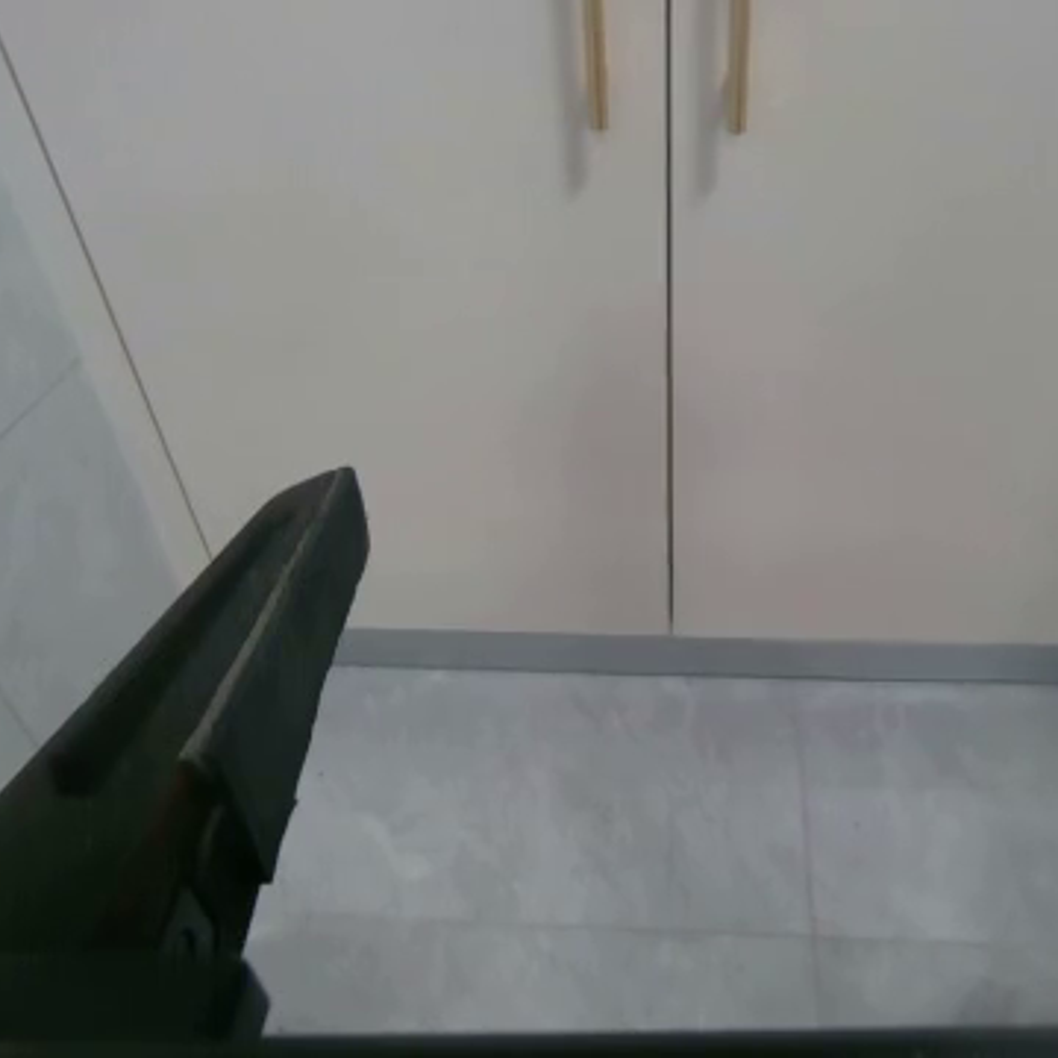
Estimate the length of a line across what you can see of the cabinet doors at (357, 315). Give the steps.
Real size ≈ 38.9 cm
Edges: (119, 315), (665, 315)
Size in the image = 665 - 119 = 546 px
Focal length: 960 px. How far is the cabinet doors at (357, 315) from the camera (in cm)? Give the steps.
Distance = focal length × real size / size in the image = 960 × 38.9 / 546 = 68.4 cm
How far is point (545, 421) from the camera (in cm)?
72.9
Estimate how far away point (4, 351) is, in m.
0.63
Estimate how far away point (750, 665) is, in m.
0.98
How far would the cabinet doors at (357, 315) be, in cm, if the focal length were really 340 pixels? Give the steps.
Distance = focal length × real size / size in the image = 340 × 38.9 / 546 = 24.2 cm
